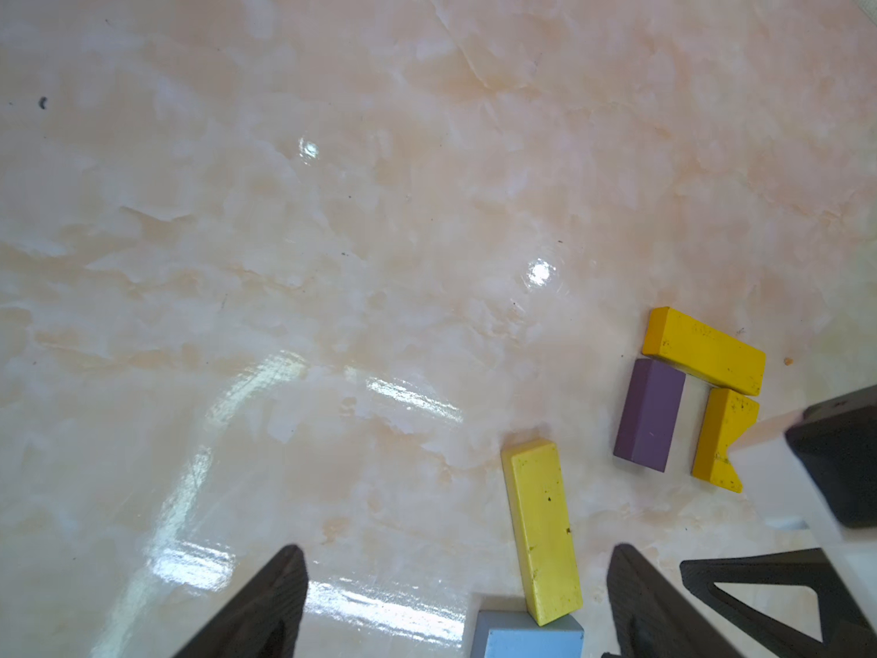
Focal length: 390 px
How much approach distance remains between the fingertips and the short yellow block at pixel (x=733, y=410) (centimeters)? Approx. 15.0 centimeters.
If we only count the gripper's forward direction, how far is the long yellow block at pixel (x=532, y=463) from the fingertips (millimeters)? 99 millimeters ahead.
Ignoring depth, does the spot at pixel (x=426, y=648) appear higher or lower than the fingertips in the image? The spot at pixel (x=426, y=648) is lower in the image.
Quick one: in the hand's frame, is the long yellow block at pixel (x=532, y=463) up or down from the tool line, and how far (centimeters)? It's 6.3 centimeters down.
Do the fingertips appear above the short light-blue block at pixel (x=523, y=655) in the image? Yep.
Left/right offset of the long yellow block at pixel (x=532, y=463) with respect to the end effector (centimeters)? Close to 3.8 centimeters right.
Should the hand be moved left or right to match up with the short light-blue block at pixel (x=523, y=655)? right
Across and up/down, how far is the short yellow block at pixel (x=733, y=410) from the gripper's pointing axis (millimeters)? Go 181 millimeters right and 67 millimeters down.
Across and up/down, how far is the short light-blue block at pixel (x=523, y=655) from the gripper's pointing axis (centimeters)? Move 3.3 centimeters right and 14.5 centimeters down.
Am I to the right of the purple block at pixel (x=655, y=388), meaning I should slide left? nope
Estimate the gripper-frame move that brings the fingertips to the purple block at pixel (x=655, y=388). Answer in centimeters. Move the gripper 11.9 centimeters right, 4.4 centimeters down and 13.9 centimeters forward.
